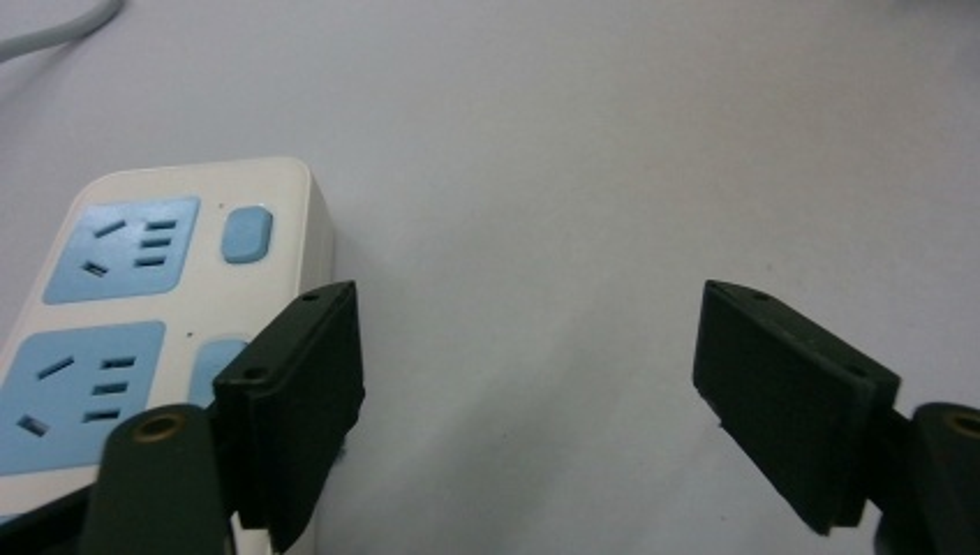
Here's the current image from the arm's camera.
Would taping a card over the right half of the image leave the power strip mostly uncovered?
yes

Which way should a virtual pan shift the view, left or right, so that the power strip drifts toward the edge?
right

